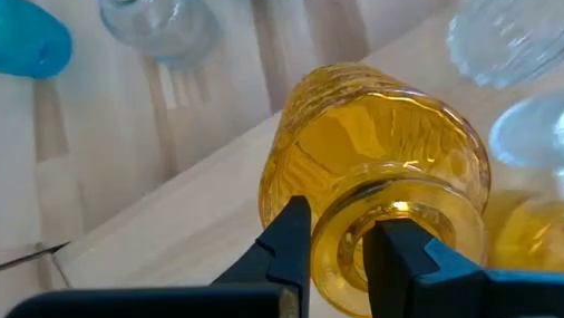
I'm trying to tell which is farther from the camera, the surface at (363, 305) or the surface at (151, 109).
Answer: the surface at (151, 109)
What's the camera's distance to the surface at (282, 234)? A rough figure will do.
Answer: 0.08 metres
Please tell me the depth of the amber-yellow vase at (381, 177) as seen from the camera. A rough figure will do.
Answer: 0.09 metres
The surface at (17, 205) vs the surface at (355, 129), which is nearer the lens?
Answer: the surface at (355, 129)
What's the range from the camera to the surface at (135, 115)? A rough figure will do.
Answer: 0.31 metres
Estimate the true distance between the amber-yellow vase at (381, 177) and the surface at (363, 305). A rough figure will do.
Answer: 0.03 metres
